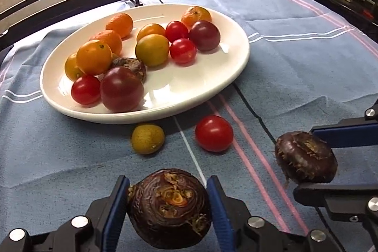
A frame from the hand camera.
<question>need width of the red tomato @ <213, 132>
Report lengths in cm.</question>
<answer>roughly 3.0 cm</answer>
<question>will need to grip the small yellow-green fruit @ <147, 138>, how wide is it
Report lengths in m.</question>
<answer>roughly 0.027 m</answer>
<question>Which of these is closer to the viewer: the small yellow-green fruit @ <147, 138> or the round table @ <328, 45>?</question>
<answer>The small yellow-green fruit.</answer>
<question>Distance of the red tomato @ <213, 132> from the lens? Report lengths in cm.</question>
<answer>I'd say 15.8 cm.</answer>
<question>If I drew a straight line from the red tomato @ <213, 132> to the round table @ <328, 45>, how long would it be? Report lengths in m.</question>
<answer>My estimate is 0.288 m.</answer>
